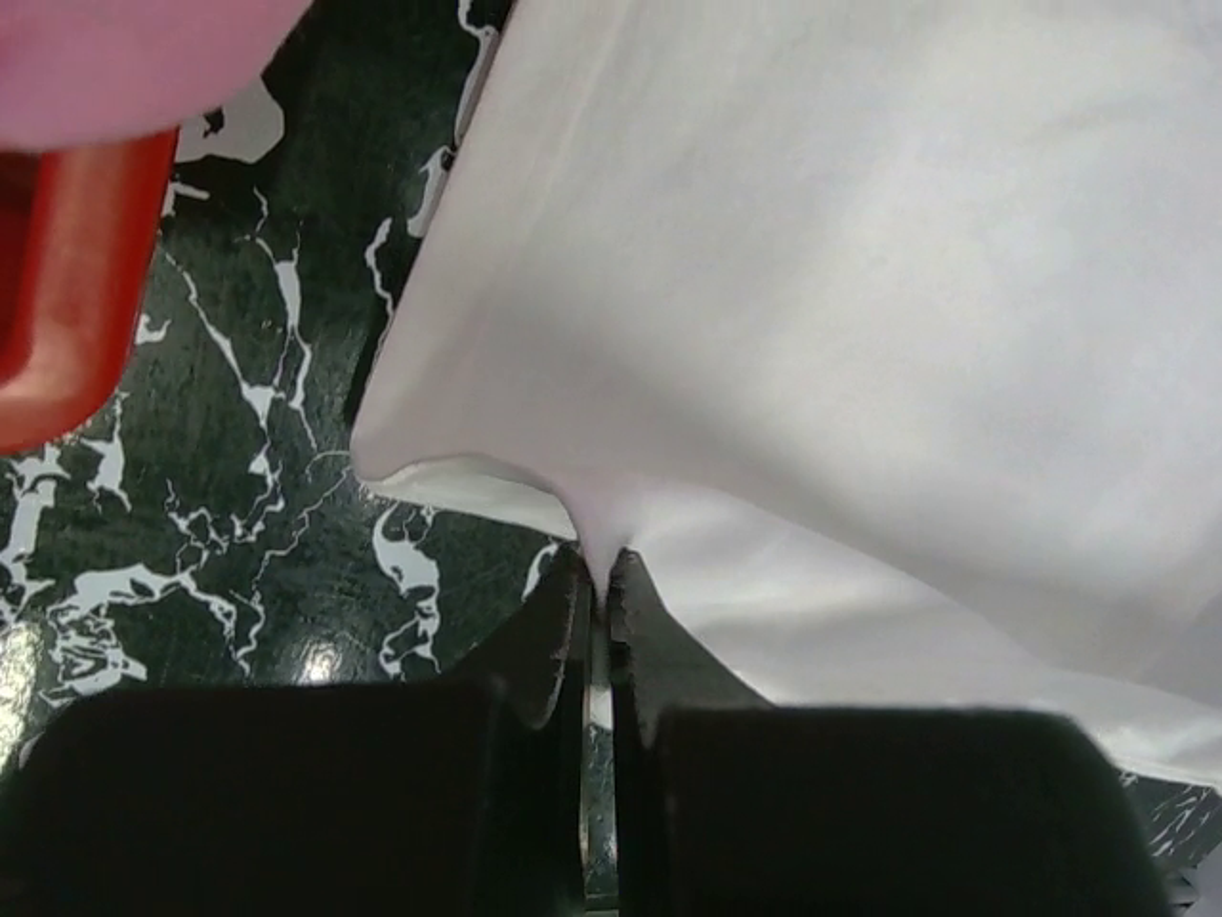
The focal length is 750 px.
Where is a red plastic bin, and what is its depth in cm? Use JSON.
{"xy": [79, 209], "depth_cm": 10.0}
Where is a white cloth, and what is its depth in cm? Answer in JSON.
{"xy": [829, 291], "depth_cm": 23.1}
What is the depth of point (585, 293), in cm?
21.0
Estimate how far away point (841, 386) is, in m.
0.248
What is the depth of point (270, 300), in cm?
18.7
